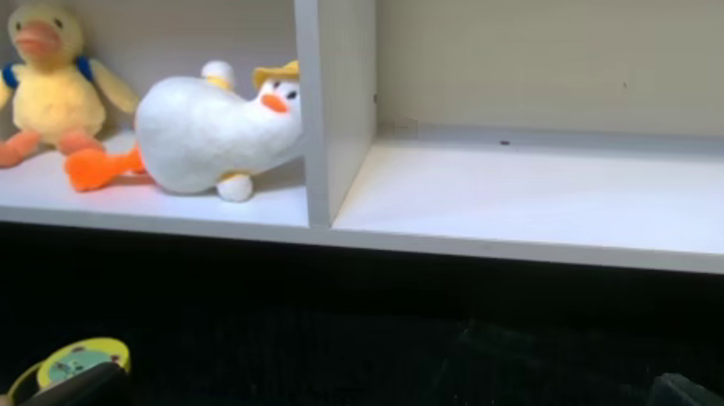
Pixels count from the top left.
How far to the side of the end effector does the white goose plush lie (cm)? Answer: left 11.3
Work out how far left or right the yellow plush duck seen at (53,83) is from the claw. In cm, please. Answer: left 26.8
Find the distance between the yellow plush duck seen at (53,83) and the camera. In cm, please. Leave out the unit. Answer: 41.7
